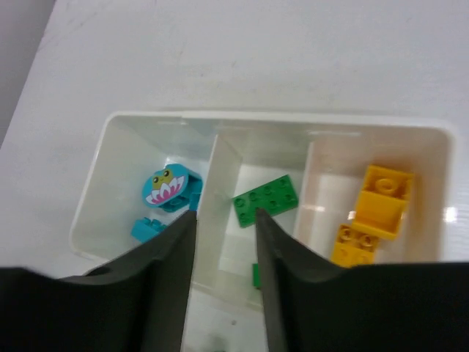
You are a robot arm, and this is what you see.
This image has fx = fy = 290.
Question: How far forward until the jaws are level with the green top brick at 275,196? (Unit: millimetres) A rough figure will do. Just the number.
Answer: 85

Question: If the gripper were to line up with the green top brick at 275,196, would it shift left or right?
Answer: right

